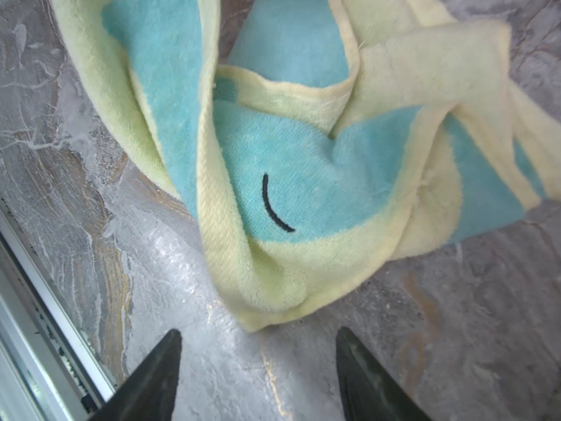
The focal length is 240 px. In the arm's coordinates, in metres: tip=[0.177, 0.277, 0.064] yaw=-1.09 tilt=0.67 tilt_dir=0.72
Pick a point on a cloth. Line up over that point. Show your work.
Cloth: at (362, 144)
Spot straight below the gripper: (268, 318)
Error right in the picture: about 0.050 m
Error up in the picture: about 0.082 m
Picture right, in the arm's axes = (cos(yaw), sin(yaw)) = (cos(-1.09), sin(-1.09)) = (0.462, -0.887)
Picture up, in the arm's axes = (-sin(yaw), cos(yaw)) = (0.887, 0.462)
Move = error right * picture right + error up * picture up = 0.050 * (0.462, -0.887) + 0.082 * (0.887, 0.462) = (0.096, -0.006) m
New position = tip + move = (0.177, 0.277) + (0.096, -0.006) = (0.273, 0.271) m
Distance to move = sqrt(0.096^2 + (-0.006)^2) = 0.096 m
Lined up to begin with (within 0.02 m)? 0.096 >= 0.02, so no
